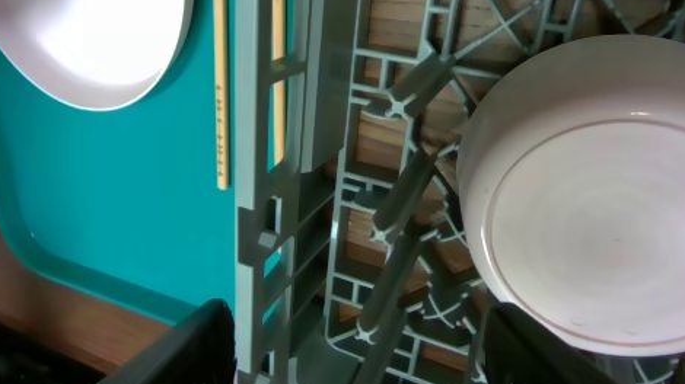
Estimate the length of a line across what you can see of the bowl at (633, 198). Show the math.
Actual span ≈ 11.0 cm
Edges: (601, 37), (659, 353)
Span in pixels = √((659 − 601)² + (353 − 37)²) = 321 px
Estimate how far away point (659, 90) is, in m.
0.136
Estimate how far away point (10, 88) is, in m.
0.372
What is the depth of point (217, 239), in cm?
34.5
